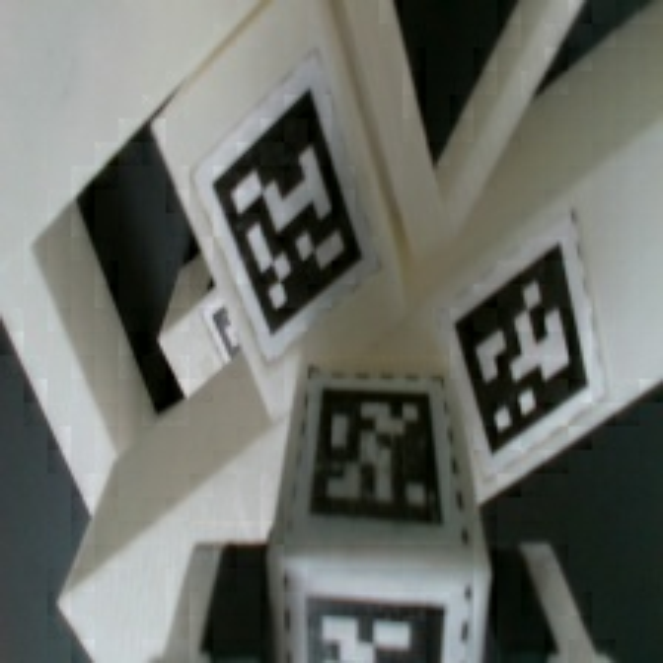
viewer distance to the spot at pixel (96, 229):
190 millimetres
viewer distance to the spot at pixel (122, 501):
126 millimetres
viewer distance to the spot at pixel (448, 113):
175 millimetres
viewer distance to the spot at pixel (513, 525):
222 millimetres
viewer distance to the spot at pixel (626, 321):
92 millimetres
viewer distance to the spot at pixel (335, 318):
93 millimetres
